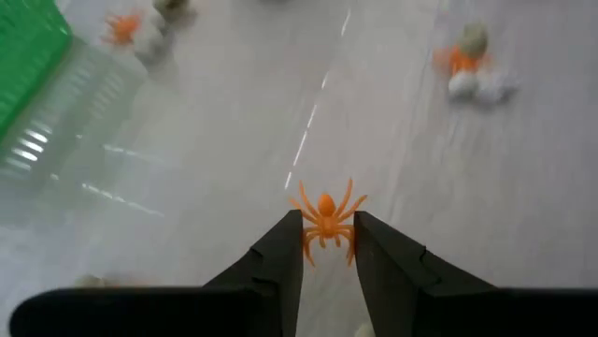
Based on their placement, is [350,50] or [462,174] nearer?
[462,174]

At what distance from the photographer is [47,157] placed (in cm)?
17.6

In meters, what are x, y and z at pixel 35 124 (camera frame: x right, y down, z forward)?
(-0.164, -0.029, 0.185)

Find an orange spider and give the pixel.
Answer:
[326,214]

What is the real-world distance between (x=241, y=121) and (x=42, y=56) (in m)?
0.146

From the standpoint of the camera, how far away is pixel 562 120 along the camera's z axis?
0.164m

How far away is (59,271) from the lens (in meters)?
0.153

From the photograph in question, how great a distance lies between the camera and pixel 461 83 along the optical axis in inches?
6.39

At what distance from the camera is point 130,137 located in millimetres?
177

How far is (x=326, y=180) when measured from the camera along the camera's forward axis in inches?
6.31

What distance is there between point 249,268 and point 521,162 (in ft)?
0.520

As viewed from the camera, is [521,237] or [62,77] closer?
[521,237]

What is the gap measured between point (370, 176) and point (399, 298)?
0.096 m

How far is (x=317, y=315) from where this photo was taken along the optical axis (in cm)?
13.8

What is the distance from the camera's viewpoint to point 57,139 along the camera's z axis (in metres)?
0.180

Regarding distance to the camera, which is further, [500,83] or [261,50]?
[261,50]

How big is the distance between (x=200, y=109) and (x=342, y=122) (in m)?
0.085

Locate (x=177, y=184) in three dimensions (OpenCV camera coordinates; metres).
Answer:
(-0.068, 0.007, 0.165)
